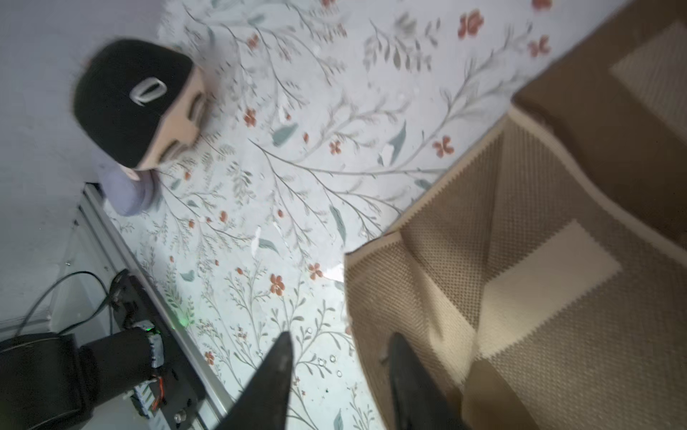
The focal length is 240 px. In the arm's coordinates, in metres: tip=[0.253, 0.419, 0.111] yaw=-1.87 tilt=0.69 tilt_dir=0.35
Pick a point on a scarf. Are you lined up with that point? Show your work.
Scarf: at (520, 279)
Going straight down, the gripper lands at: (399, 291)
Error right in the image ~ 0.074 m
Error up in the image ~ 0.017 m
Image right, in the arm's axes = (cos(yaw), sin(yaw)) = (cos(-1.87), sin(-1.87)) = (-0.295, -0.956)
Image up, in the arm's axes = (-sin(yaw), cos(yaw)) = (0.956, -0.295)
Move = error right * image right + error up * image up = 0.074 * (-0.295, -0.956) + 0.017 * (0.956, -0.295) = (-0.006, -0.076) m
Goal = tip + move = (0.253, 0.419) + (-0.006, -0.076) = (0.247, 0.343) m
Length of the move = sqrt((-0.006)**2 + (-0.076)**2) = 0.076 m
Lined up (within 0.02 m)? 0.076 >= 0.02, so no
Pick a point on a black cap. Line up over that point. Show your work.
Black cap: at (126, 101)
Going straight down, the gripper lands at: (399, 291)
Error right in the image ~ -0.217 m
Error up in the image ~ 0.148 m
Image right, in the arm's axes = (cos(yaw), sin(yaw)) = (cos(-1.87), sin(-1.87)) = (-0.295, -0.956)
Image up, in the arm's axes = (-sin(yaw), cos(yaw)) = (0.956, -0.295)
Move = error right * image right + error up * image up = -0.217 * (-0.295, -0.956) + 0.148 * (0.956, -0.295) = (0.206, 0.164) m
Goal = tip + move = (0.253, 0.419) + (0.206, 0.164) = (0.459, 0.583) m
Length of the move = sqrt(0.206**2 + 0.164**2) = 0.263 m
Lined up before moving (within 0.02 m)? 0.263 >= 0.02, so no
